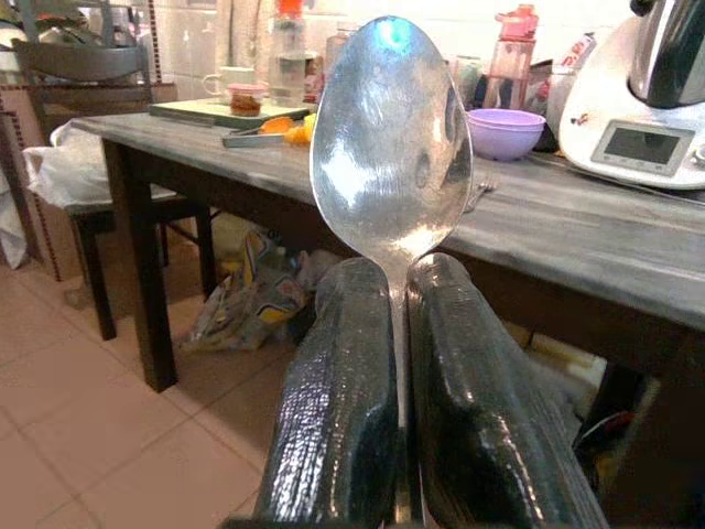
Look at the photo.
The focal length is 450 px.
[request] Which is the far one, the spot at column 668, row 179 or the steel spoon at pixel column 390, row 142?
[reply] spot at column 668, row 179
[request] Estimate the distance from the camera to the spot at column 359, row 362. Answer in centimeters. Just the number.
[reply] 6.2
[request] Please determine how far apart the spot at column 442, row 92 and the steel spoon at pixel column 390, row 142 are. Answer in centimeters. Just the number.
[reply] 1.9
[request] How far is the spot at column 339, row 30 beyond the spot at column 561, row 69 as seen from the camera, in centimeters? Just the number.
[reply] 27.4
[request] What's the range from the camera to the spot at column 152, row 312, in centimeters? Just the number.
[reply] 107.1
